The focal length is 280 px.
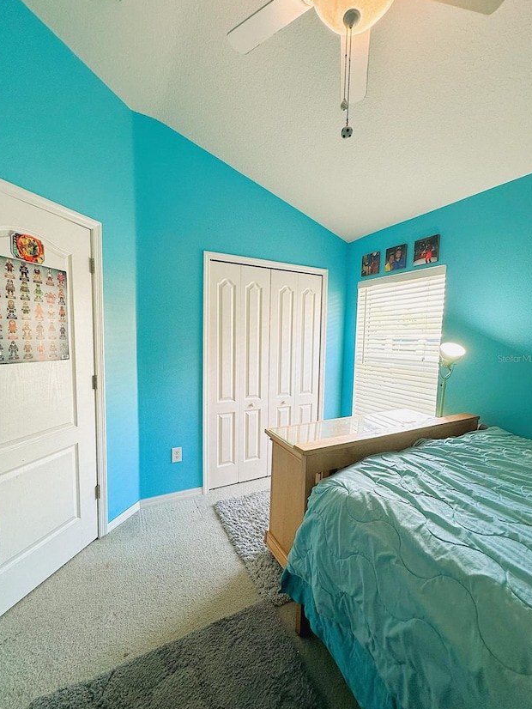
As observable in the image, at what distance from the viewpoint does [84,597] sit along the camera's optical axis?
1435 millimetres

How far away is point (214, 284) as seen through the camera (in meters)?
2.35

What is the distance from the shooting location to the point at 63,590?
1474 millimetres

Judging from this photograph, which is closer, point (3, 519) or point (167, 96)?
point (3, 519)

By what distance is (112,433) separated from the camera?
1.92m

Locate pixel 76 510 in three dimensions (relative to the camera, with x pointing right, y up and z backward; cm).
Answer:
(-119, -98, -171)

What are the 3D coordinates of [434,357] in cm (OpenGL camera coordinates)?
(141, -3, -229)

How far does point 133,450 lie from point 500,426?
8.72ft

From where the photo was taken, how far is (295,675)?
43.1 inches

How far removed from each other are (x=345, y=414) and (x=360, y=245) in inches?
72.3

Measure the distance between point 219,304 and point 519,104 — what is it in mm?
2101

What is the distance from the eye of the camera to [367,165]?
198cm

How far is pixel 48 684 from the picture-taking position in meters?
1.08

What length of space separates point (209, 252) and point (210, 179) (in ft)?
1.99

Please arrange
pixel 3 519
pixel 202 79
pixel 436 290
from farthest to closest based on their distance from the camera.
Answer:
1. pixel 436 290
2. pixel 202 79
3. pixel 3 519

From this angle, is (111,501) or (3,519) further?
(111,501)

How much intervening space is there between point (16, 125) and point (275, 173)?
1.65 meters

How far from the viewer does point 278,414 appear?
8.99 feet

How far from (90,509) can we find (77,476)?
0.27 m

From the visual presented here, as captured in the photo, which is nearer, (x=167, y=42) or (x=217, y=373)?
(x=167, y=42)

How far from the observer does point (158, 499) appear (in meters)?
2.25

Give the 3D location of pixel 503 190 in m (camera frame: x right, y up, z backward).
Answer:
(1.58, 1.09, -1.85)

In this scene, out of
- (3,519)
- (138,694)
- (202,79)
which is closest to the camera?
(138,694)
